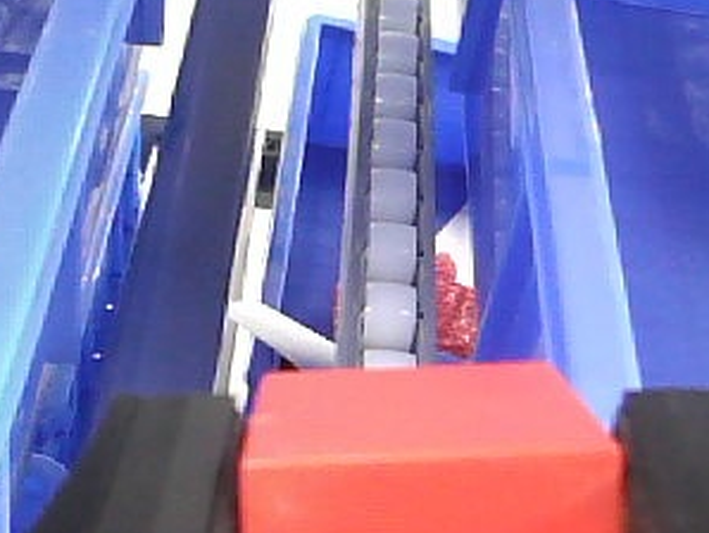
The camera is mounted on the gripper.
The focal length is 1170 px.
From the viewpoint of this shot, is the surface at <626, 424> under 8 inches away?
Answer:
Yes
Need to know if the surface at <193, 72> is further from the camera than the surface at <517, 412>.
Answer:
Yes
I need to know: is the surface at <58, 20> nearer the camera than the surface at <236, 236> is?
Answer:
Yes
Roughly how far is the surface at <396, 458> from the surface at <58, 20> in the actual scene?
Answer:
Estimated: 10.1 inches.
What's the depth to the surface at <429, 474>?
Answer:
3.8 inches.
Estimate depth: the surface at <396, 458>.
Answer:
3.8 inches or so.
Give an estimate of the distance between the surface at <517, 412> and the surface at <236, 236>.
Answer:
Close to 15.7 inches.
